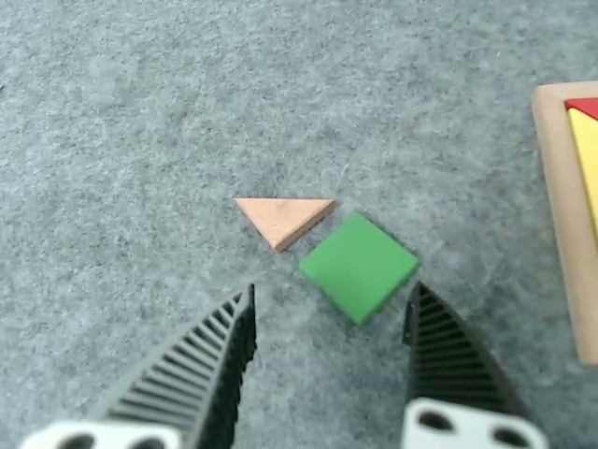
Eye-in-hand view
For a two-finger grasp, how wide is the green square?
It's about 3.4 centimeters across.
what is distance of the tan triangle to the camera
About 18.7 centimeters from the camera.
Camera-to-green square range?
Its depth is about 16.5 centimeters.
The tan triangle at x=282, y=218 is how far from the green square at x=360, y=267?
Approximately 4.3 centimeters.
